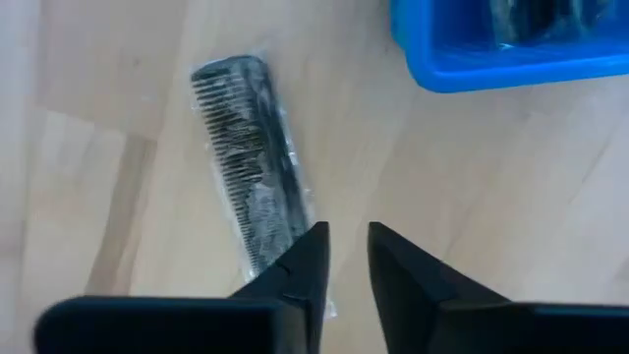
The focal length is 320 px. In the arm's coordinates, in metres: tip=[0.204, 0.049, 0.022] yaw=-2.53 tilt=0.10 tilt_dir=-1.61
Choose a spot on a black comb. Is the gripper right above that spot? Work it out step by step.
Black comb: at (237, 99)
Spot straight below the gripper: (335, 202)
Gap right in the image ≈ -0.040 m
Gap up in the image ≈ 0.045 m
Image right, in the arm's axes = (cos(yaw), sin(yaw)) = (cos(-2.53), sin(-2.53)) = (-0.819, -0.574)
Image up, in the arm's axes = (-sin(yaw), cos(yaw)) = (0.574, -0.819)
Move = gap right × image right + gap up × image up = -0.040 × (-0.819, -0.574) + 0.045 × (0.574, -0.819) = (0.059, -0.014) m
Goal = tip + move = (0.204, 0.049) + (0.059, -0.014) = (0.263, 0.035) m
Distance to move = √(0.059² + (-0.014)²) = 0.061 m
Lined up (within 0.02 m)? 0.061 ≥ 0.02, so no
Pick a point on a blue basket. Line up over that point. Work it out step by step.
Blue basket: at (442, 28)
Spot straight below the gripper: (335, 202)
Gap right in the image ≈ 0.040 m
Gap up in the image ≈ 0.071 m
Image right, in the arm's axes = (cos(yaw), sin(yaw)) = (cos(-2.53), sin(-2.53)) = (-0.819, -0.574)
Image up, in the arm's axes = (-sin(yaw), cos(yaw)) = (0.574, -0.819)
Move = gap right × image right + gap up × image up = 0.040 × (-0.819, -0.574) + 0.071 × (0.574, -0.819) = (0.008, -0.081) m
Goal = tip + move = (0.204, 0.049) + (0.008, -0.081) = (0.212, -0.032) m
Distance to move = √(0.008² + (-0.081)²) = 0.081 m
Lined up before moving (within 0.02 m)? 0.081 ≥ 0.02, so no
